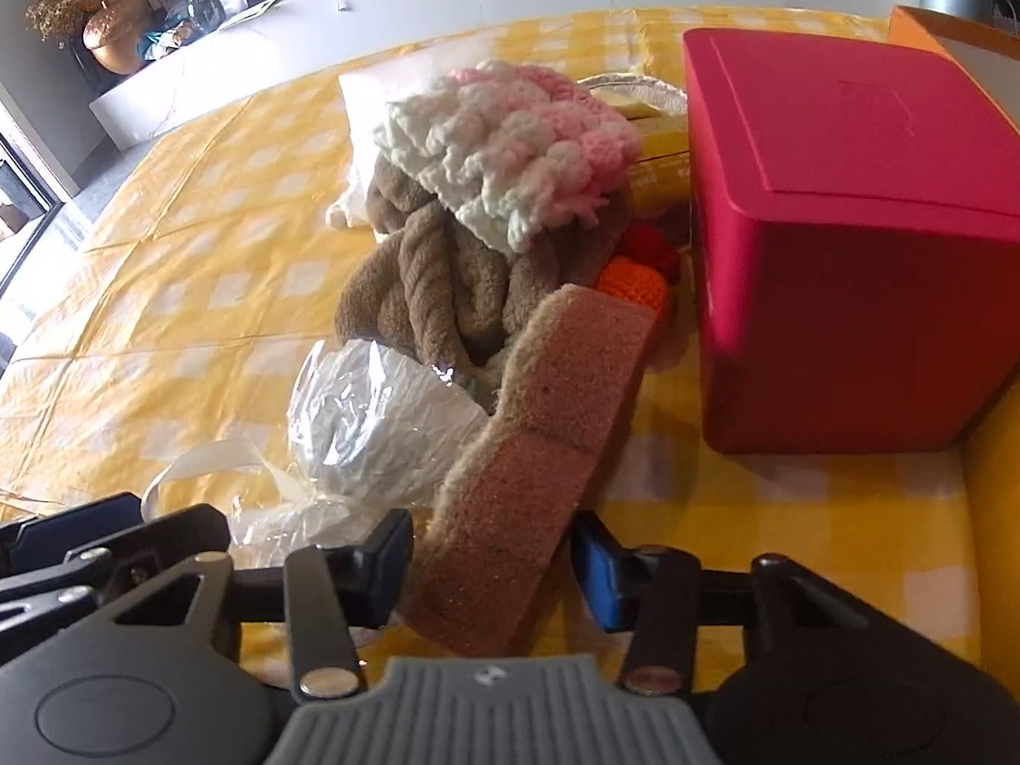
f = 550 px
### For the bag and the sponge, which is farther from the camera?
the bag

### What gripper opening do I need for the sponge?
approx. 3.4 cm

